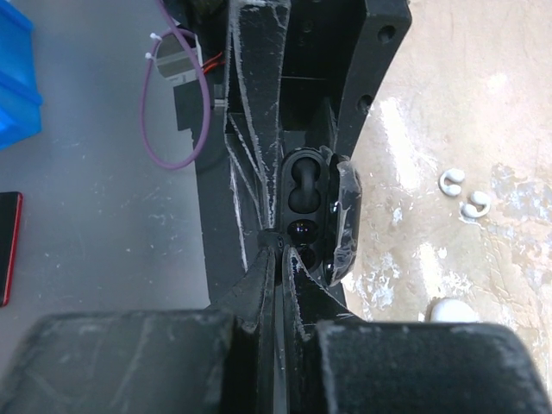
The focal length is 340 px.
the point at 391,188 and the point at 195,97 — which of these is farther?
the point at 195,97

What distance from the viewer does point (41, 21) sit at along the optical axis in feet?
1.743

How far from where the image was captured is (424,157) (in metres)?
0.370

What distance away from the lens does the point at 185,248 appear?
0.404 meters

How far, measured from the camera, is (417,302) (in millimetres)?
344

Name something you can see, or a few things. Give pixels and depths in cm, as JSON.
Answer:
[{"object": "wireless earbuds", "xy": [453, 179], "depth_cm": 35.1}]

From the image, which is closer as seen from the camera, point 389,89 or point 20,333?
point 389,89

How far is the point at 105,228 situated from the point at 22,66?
284mm

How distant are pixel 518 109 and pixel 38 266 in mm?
612

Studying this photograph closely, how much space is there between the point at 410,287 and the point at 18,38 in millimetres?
642

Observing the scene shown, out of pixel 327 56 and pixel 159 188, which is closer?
pixel 327 56

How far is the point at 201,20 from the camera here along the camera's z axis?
35.5 cm

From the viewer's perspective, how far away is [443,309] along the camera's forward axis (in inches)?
12.01

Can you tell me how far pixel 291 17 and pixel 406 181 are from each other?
0.264 metres

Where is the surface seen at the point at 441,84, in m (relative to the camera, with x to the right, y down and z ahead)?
(0.179, -0.144, 0.381)

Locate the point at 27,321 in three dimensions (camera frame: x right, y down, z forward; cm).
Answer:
(-33.1, 14.1, 43.3)

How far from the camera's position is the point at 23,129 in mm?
460

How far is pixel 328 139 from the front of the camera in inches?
6.80
